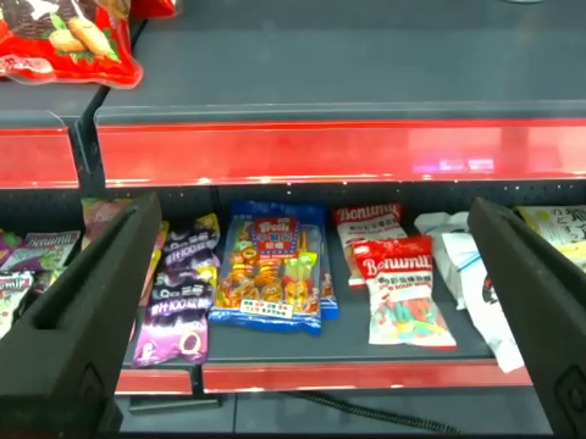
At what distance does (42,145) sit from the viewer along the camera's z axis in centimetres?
25.0

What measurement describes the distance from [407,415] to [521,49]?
761 millimetres

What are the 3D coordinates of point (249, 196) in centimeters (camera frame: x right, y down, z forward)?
(-7.1, -3.6, 67.3)

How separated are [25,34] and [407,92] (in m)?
0.256

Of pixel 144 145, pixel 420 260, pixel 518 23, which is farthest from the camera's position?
pixel 420 260

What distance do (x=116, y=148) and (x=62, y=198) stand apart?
20.51 inches

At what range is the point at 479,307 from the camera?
56.0 cm

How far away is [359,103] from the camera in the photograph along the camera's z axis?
25.0 cm

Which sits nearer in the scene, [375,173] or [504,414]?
[375,173]

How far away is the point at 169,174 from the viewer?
0.253 meters

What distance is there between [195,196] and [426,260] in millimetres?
384

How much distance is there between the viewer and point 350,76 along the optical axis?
27.6cm

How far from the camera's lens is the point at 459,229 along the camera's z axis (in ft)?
2.140

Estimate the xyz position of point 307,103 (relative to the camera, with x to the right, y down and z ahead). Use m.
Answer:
(0.009, -0.071, 0.250)

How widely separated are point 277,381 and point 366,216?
11.77 inches

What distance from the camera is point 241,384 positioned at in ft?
1.763

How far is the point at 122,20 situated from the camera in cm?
30.0

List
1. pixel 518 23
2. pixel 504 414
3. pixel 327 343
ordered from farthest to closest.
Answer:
pixel 504 414
pixel 327 343
pixel 518 23

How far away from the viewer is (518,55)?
294 millimetres

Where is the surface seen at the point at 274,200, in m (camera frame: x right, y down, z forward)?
(-0.031, -0.030, 0.677)

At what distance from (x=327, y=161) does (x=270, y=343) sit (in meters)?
0.363

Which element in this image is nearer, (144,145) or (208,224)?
(144,145)

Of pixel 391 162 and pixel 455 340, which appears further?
pixel 455 340
